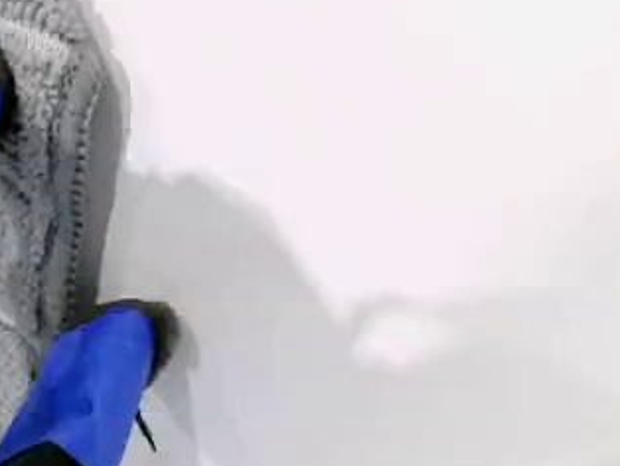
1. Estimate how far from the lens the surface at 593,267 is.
About 12.2 cm
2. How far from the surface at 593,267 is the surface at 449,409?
About 2.9 cm
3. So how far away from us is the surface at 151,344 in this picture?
About 13.8 cm
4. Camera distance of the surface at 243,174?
About 13.3 cm
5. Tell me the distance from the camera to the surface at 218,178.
About 13.5 cm
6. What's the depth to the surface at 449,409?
About 13.2 cm
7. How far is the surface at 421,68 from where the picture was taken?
About 12.2 cm
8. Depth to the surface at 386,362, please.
About 13.3 cm
